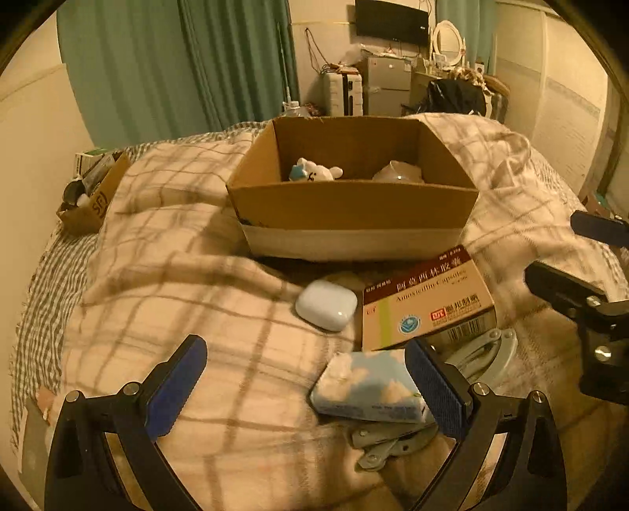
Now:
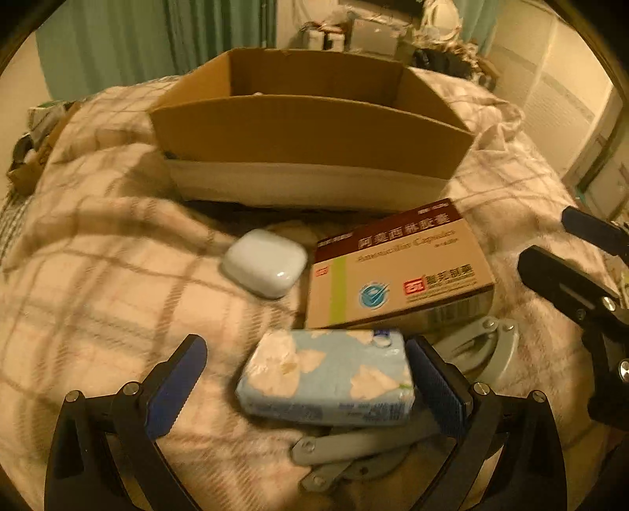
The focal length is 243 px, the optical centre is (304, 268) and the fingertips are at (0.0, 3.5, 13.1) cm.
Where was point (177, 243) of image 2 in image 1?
[255, 292]
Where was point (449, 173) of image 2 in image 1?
[462, 222]
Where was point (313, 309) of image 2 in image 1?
[366, 338]
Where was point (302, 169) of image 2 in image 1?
[351, 234]
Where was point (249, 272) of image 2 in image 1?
[315, 313]
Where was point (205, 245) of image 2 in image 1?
[279, 293]
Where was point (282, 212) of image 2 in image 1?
[335, 264]
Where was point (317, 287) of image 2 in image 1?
[368, 321]
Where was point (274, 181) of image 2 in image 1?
[330, 242]
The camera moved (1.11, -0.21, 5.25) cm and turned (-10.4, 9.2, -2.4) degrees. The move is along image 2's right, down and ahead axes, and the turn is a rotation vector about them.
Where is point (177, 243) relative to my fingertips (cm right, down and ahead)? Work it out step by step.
Same point in image 1: (255, 292)
Lens distortion: too large to triangulate
Estimated depth ≈ 14.5 cm
Right of the camera ≈ -8.4 cm
Down from the camera ≈ -1.7 cm
Offset = (right, down, depth) − fingertips = (-8.4, -1.7, 14.5) − (0.0, 3.5, 13.1) = (-8.4, -5.2, 1.4) cm
Between the fingers? no
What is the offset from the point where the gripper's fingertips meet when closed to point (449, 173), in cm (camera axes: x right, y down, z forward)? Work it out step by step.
Same point in image 1: (462, 222)
Lens distortion: too large to triangulate
Estimated depth ≈ 14.4 cm
Right of the camera ≈ 10.5 cm
Down from the camera ≈ -7.0 cm
Offset = (right, down, depth) − fingertips = (10.5, -7.0, 14.4) − (0.0, 3.5, 13.1) = (10.5, -10.5, 1.3) cm
Between the fingers? no
